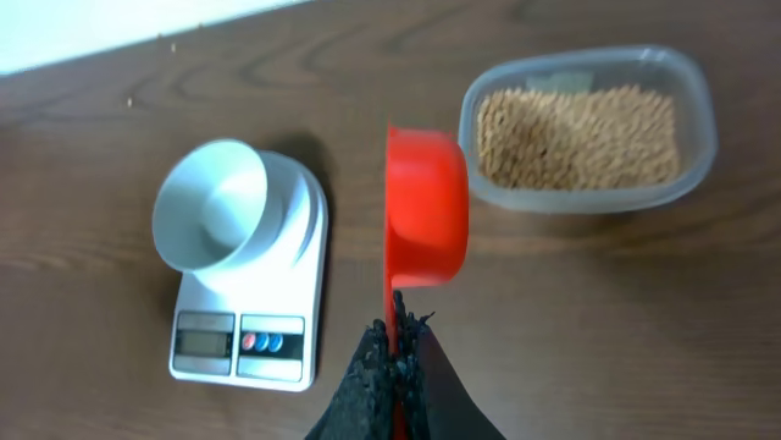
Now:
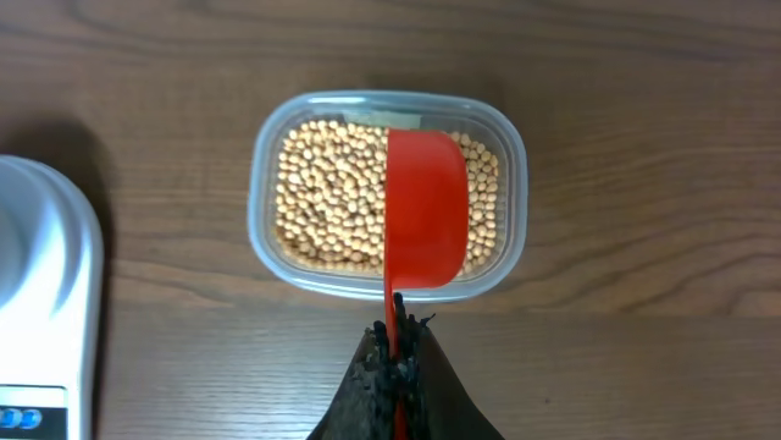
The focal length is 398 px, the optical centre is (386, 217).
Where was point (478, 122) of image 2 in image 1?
[651, 70]
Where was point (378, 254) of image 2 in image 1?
[567, 181]
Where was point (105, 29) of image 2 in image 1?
[329, 72]
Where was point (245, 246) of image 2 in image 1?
hidden
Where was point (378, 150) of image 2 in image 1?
[557, 106]
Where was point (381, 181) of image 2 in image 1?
[562, 128]
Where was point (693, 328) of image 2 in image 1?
out of view
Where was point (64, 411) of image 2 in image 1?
[301, 337]
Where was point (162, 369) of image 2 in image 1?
[371, 312]
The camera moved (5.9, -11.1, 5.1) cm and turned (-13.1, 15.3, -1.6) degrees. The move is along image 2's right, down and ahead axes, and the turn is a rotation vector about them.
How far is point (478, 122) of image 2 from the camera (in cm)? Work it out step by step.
Match in image 1: (651, 70)
Lens distortion: small
Corrected for the turn = (651, 70) rotated by (13.1, -15.3, 1.6) degrees = (542, -10)
Disparity in y = -10 - 122 = -132 px
Pixels from centre = -10 - 217 = -227 px
Depth = (focal length * move down - pixels from centre * move ahead) / disparity = (398 * (-11.1) - (-227) * 5.1) / (-132) = (-4417.8 - (-1157.7)) / (-132) = -3260.1 / (-132) = 24.7 cm
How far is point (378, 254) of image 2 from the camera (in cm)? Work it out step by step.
Match in image 1: (567, 181)
Lens distortion: small
Corrected for the turn = (567, 181) rotated by (13.1, -15.3, 1.6) degrees = (457, 96)
Disparity in y = 96 - 254 = -158 px
Pixels from centre = 96 - 217 = -121 px
Depth = (focal length * move down - pixels from centre * move ahead) / disparity = (398 * (-11.1) - (-121) * 5.1) / (-158) = (-4417.8 - (-617.1)) / (-158) = -3800.7 / (-158) = 24.1 cm
